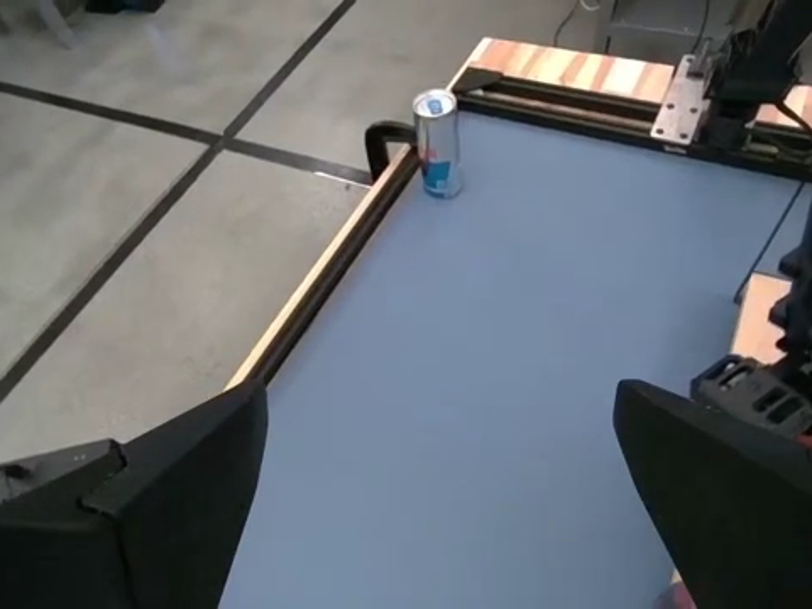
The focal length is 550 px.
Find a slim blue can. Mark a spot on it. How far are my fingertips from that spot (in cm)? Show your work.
Where the fingertips would meet: at (441, 406), depth ≈ 11.0 cm
Slim blue can: at (437, 102), depth ≈ 66.0 cm
Ahead = object depth - fingertip depth = 66.0 - 11.0 = 55.0 cm
Right of the fingertips ≈ 4.6 cm
Down from the fingertips ≈ -27.0 cm
Total distance = √(ahead² + right² + down²) = √(55.0² + 4.6² + (-27.0)²) = 61.4 cm
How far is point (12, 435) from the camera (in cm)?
163.1
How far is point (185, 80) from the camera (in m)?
2.734
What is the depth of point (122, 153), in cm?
244.0
